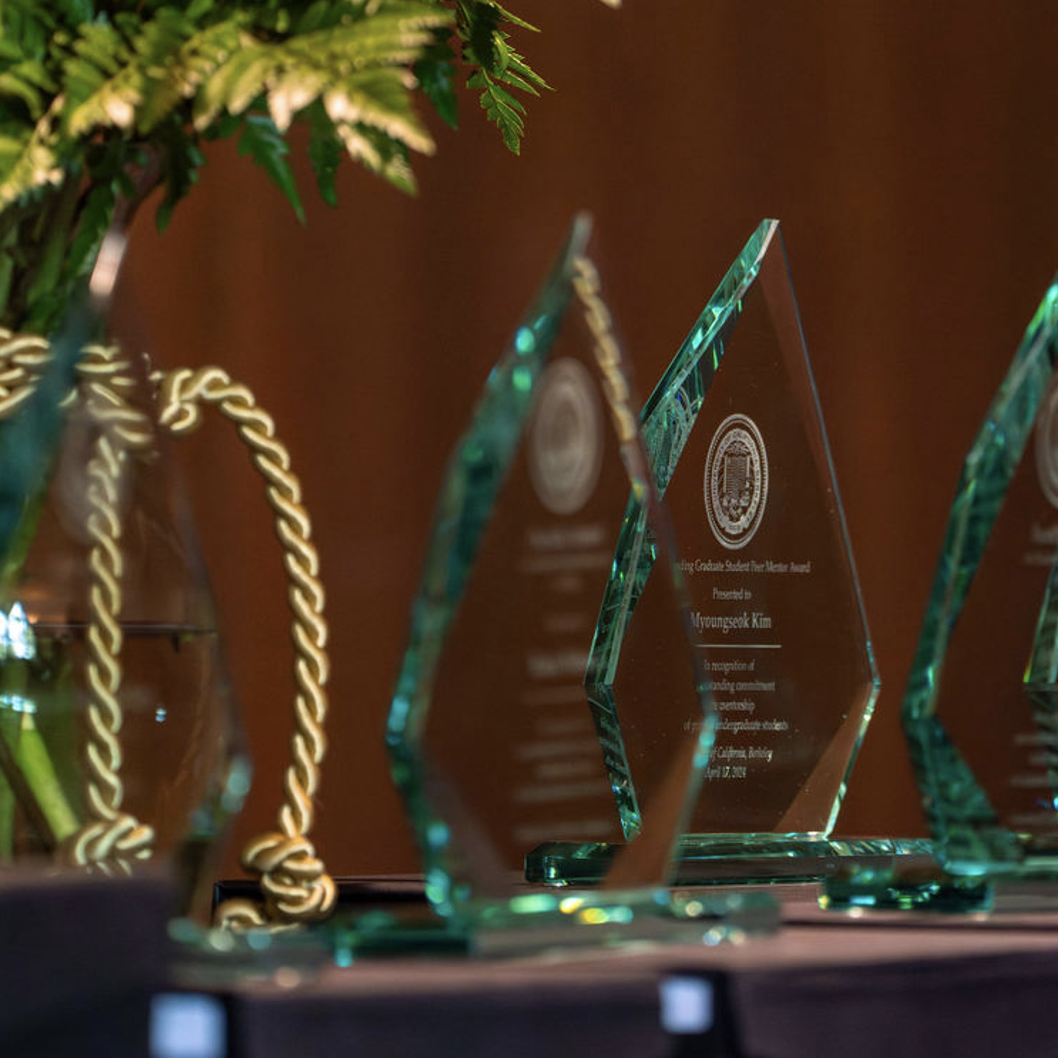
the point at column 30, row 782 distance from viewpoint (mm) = 993
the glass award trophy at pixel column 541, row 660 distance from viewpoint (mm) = 1016
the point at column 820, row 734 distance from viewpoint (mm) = 1290
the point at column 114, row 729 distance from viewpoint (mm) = 997
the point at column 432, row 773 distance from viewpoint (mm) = 967
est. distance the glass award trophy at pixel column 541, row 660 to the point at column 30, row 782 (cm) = 16
